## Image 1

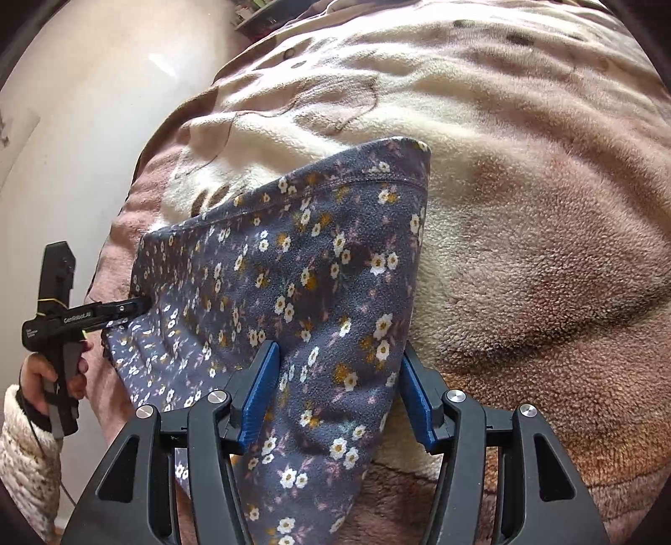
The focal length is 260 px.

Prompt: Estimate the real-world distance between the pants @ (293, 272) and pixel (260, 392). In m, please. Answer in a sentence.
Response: The vector from the pants @ (293, 272) to pixel (260, 392) has a length of 0.06 m.

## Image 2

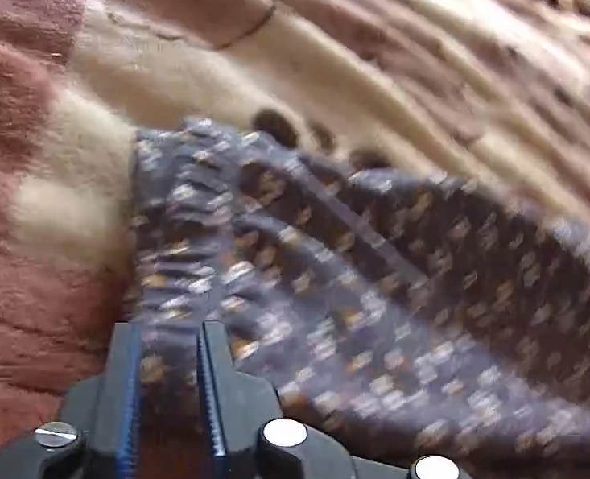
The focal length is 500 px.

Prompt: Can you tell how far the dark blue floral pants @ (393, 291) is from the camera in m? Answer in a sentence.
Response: Looking through the camera, the dark blue floral pants @ (393, 291) are about 0.25 m away.

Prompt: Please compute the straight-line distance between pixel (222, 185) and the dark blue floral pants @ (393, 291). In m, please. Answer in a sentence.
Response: The direct distance between pixel (222, 185) and the dark blue floral pants @ (393, 291) works out to 0.10 m.

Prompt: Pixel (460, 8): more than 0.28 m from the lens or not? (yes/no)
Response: yes

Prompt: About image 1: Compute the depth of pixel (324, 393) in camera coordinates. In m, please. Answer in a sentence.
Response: Pixel (324, 393) sits 0.10 m from the camera.

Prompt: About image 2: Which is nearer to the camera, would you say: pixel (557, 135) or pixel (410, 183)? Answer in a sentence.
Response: From the camera's viewpoint, the closer of pixel (557, 135) and pixel (410, 183) is pixel (410, 183).

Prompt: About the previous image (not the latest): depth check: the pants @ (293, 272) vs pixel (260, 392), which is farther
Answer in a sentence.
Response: Depth comparison of the pants @ (293, 272) and pixel (260, 392): the farther is the pants @ (293, 272).

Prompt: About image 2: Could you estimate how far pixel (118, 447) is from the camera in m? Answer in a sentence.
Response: Pixel (118, 447) sits 0.07 m from the camera.

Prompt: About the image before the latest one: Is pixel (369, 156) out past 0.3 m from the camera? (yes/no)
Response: no

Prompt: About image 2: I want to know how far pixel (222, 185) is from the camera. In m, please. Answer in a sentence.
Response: Pixel (222, 185) sits 0.23 m from the camera.

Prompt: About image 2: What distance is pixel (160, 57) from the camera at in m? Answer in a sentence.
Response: Relative to the camera, pixel (160, 57) sits at a depth of 0.31 m.

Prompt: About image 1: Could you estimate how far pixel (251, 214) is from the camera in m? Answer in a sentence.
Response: The depth at pixel (251, 214) is 0.15 m.

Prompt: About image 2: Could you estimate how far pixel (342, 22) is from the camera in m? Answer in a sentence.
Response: The estimated depth of pixel (342, 22) from the camera is 0.44 m.

